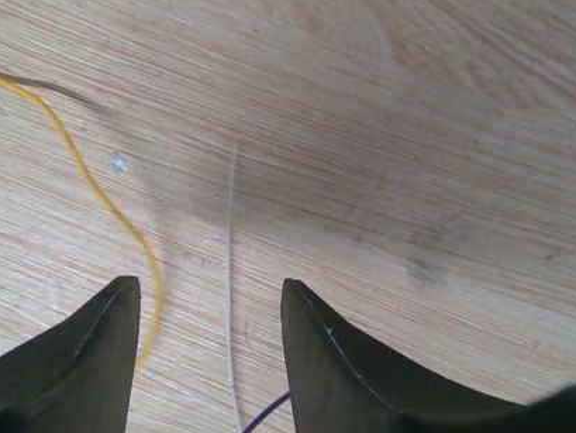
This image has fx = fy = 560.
camera range to the spot at pixel (387, 261) = 7.1 inches
viewer distance to the spot at pixel (221, 223) = 7.0 inches
distance camera to the spot at pixel (475, 34) = 6.3 inches
range to the spot at pixel (269, 374) = 7.6 inches
d(the spot at pixel (514, 336), the spot at pixel (387, 261)) = 1.9 inches
lens-to-spot at pixel (266, 394) distance = 7.7 inches
